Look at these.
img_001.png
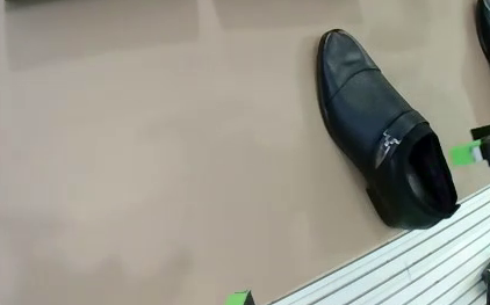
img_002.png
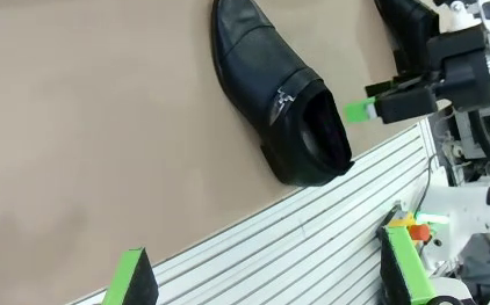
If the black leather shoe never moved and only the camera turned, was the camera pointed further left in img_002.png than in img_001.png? no
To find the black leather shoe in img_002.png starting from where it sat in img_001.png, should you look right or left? left
